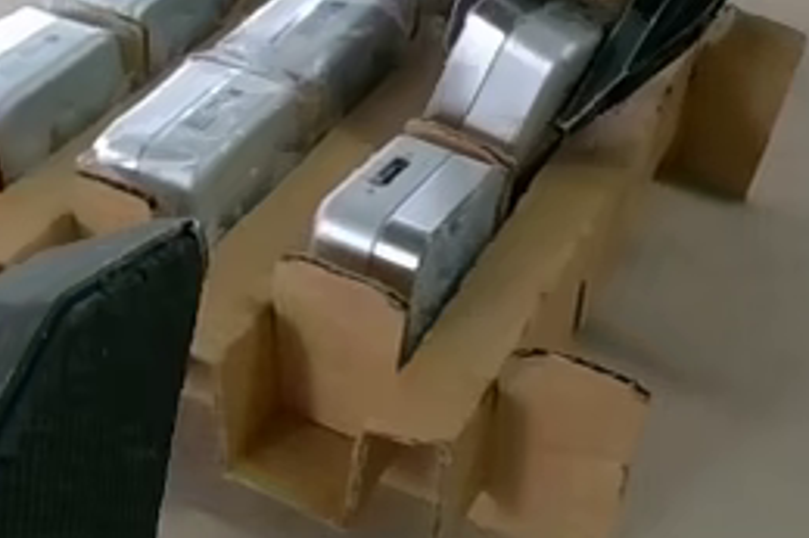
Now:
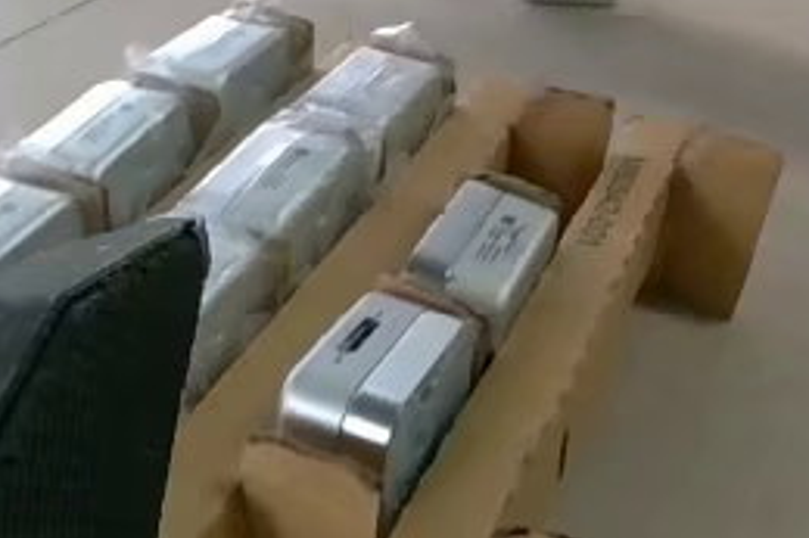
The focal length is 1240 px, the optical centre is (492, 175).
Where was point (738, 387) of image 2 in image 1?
[752, 260]
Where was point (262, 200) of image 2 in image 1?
[299, 46]
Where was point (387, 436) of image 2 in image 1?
[415, 263]
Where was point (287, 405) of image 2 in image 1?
[320, 229]
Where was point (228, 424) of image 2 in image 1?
[261, 248]
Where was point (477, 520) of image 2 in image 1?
[496, 346]
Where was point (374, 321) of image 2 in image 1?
[405, 161]
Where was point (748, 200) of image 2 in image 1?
[768, 80]
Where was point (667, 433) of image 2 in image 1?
[680, 297]
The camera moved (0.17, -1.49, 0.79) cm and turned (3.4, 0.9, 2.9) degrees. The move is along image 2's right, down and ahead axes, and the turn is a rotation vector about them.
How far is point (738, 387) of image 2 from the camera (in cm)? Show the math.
Match in image 1: (752, 260)
Lens distortion: small
With the camera's turn undone = (752, 260) rotated by (-3.4, -0.9, -2.9) degrees = (739, 321)
Parallax in y = 321 - 387 = -66 px
Pixels from centre = 321 - 175 = 146 px
Depth = (focal length · move down - pixels from centre · move ahead) / parallax = (1240 · (-1.49) - 146 · 0.79) / (-66) = (-1847.6 - 115.34) / (-66) = -1962.94 / (-66) = 29.7 cm
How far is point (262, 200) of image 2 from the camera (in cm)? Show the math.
Match in image 1: (299, 46)
Lens distortion: small
With the camera's turn undone = (299, 46) rotated by (-3.4, -0.9, -2.9) degrees = (275, 130)
Parallax in y = 130 - 200 = -70 px
Pixels from centre = 130 - 175 = -45 px
Depth = (focal length · move down - pixels from centre · move ahead) / parallax = (1240 · (-1.49) - (-45) · 0.79) / (-70) = (-1847.6 - (-35.55)) / (-70) = -1812.05 / (-70) = 25.9 cm
